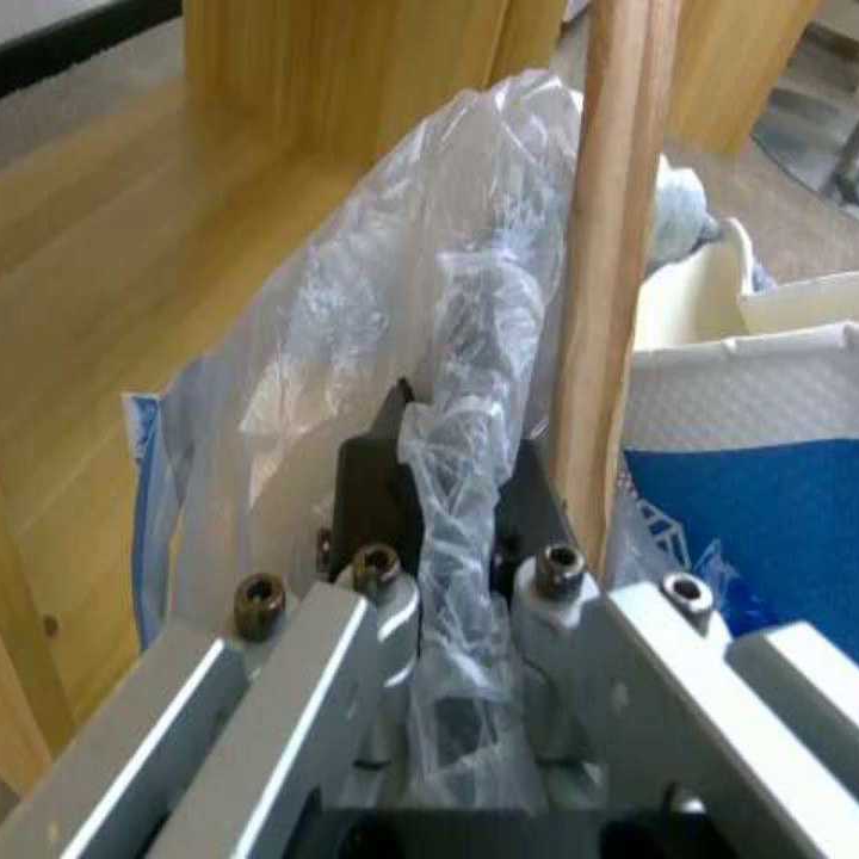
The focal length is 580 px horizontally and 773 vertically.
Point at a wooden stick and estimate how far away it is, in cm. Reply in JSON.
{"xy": [601, 323], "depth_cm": 12.8}
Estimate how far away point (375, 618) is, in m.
0.09
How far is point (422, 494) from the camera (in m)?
0.11
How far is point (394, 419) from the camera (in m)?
0.12
